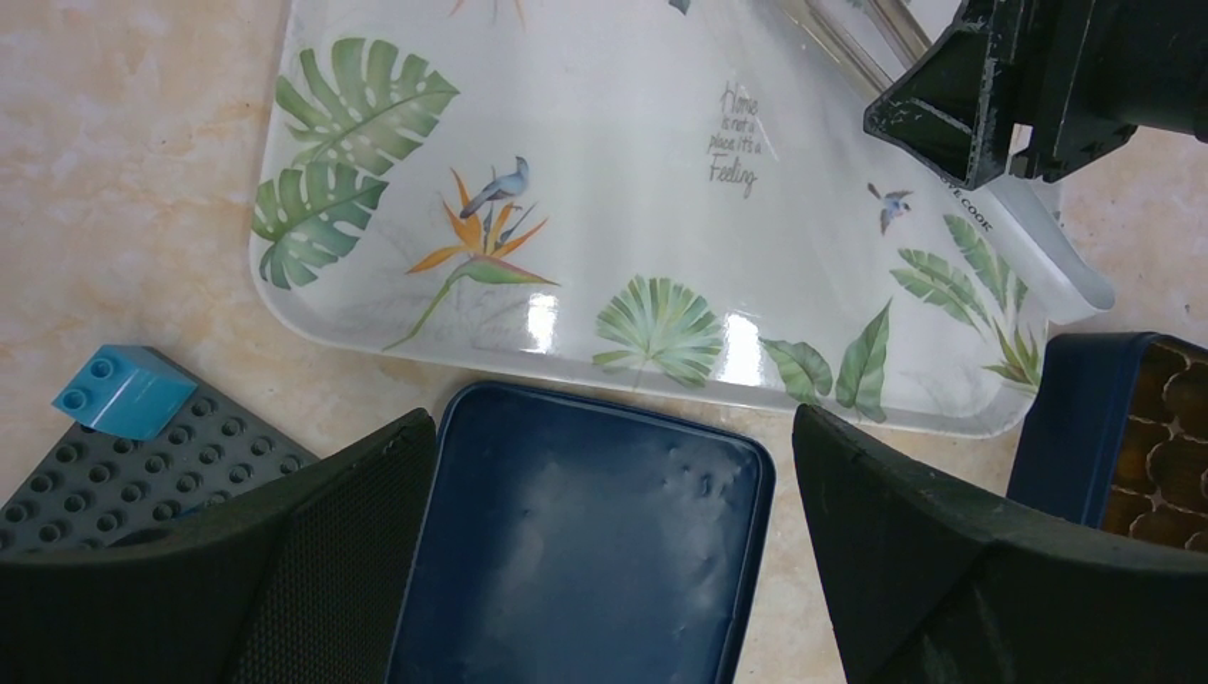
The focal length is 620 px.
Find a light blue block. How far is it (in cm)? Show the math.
Position in the image: (127, 391)
Endpoints: (84, 365), (166, 424)
Size in pixels = sqrt((166 - 84)^2 + (424 - 365)^2) = 101 px
Real size ≈ 4.2 cm
Distance from the camera = focal length * real size / size in pixels = 620 * 4.2 / 101 = 25.8 cm
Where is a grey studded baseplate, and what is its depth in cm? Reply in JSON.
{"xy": [111, 485], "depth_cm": 28.2}
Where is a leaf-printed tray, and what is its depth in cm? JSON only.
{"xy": [584, 198], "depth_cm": 33.1}
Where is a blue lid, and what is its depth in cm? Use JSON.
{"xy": [584, 573], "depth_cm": 33.5}
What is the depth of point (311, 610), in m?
0.088
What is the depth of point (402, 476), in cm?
12.4
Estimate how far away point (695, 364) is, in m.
0.343
